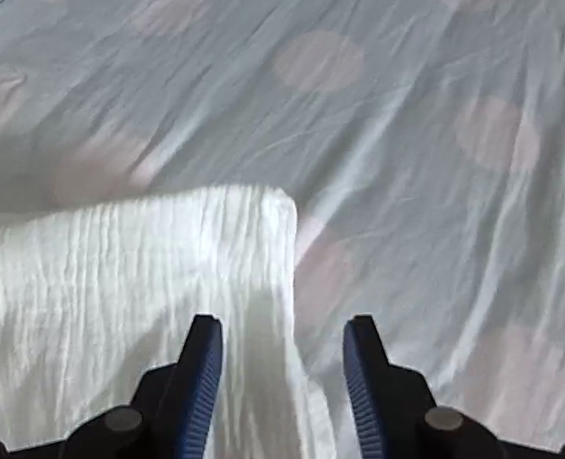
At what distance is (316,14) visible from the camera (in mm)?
389

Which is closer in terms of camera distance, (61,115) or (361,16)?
(61,115)

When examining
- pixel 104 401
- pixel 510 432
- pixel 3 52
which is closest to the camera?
pixel 104 401

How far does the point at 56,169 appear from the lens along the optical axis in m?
0.314

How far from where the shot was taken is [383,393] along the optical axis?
8.8cm

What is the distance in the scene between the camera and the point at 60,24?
0.393m

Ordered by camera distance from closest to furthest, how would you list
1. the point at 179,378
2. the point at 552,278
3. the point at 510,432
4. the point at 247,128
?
1. the point at 179,378
2. the point at 510,432
3. the point at 552,278
4. the point at 247,128

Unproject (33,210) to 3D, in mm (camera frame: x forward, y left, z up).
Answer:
(298, 170, 11)

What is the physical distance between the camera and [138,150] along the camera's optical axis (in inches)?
12.66

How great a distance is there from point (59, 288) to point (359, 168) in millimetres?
200

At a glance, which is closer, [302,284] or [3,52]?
[302,284]

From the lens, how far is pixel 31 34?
388 millimetres

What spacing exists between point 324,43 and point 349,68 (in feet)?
0.115

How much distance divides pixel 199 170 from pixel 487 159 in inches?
7.91

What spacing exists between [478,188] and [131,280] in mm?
227

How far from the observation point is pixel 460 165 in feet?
1.031

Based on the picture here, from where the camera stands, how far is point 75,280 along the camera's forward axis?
0.221 m

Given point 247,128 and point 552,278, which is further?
point 247,128

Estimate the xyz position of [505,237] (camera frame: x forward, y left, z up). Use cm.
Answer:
(28.8, -14.4, -0.7)

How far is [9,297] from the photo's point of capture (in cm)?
21.9

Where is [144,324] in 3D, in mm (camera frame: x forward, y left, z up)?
(216, 64, -45)

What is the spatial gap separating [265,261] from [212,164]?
0.390 feet

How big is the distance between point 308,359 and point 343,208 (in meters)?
0.098
